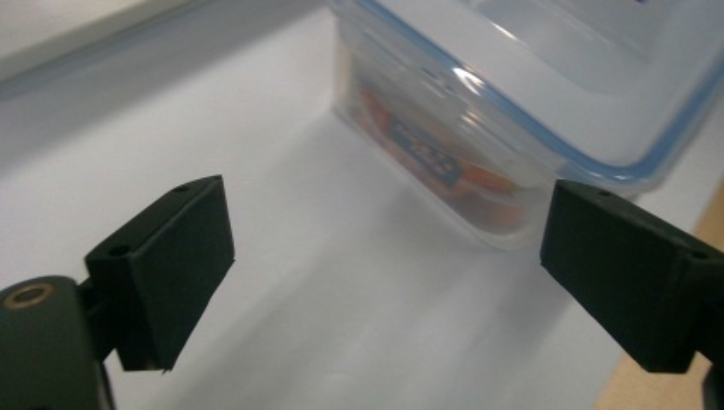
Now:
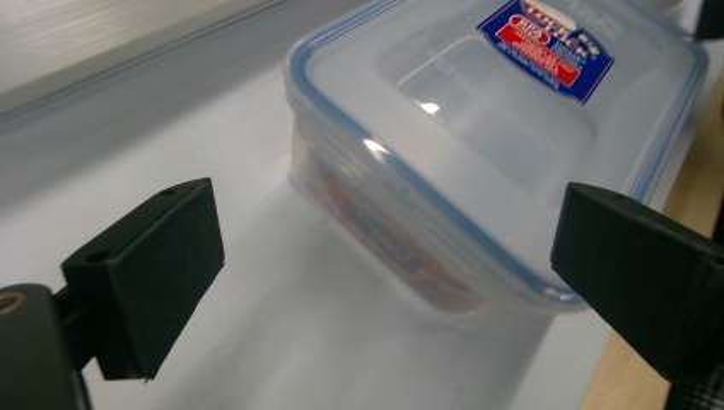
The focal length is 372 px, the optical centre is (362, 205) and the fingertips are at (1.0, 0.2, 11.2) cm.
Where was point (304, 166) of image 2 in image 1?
[347, 87]
